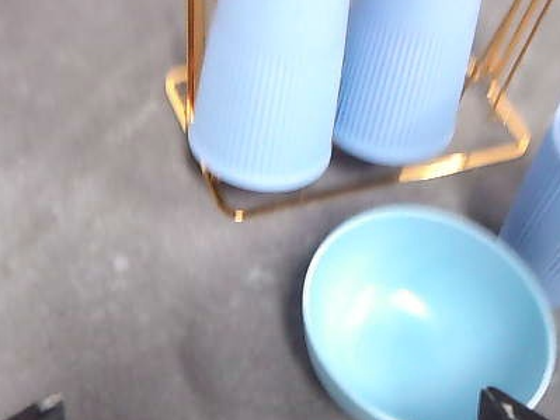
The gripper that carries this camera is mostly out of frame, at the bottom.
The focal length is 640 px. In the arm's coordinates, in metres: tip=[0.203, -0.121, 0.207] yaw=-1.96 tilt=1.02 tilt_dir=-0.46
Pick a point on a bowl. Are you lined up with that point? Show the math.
Bowl: pixel (424, 320)
Spot straight below the gripper: below the image
Error right in the image ≈ 0.100 m
Error up in the image ≈ 0.132 m
Image right, in the arm's axes = (cos(yaw), sin(yaw)) = (cos(-1.96), sin(-1.96)) = (-0.379, -0.925)
Image up, in the arm's axes = (-sin(yaw), cos(yaw)) = (0.925, -0.379)
Move = error right × image right + error up × image up = 0.100 × (-0.379, -0.925) + 0.132 × (0.925, -0.379) = (0.084, -0.143) m
New position = tip + move = (0.203, -0.121) + (0.084, -0.143) = (0.287, -0.264) m
Length of the move = √(0.084² + (-0.143)²) = 0.166 m
Lined up (within 0.02 m)? 0.166 ≥ 0.02, so no
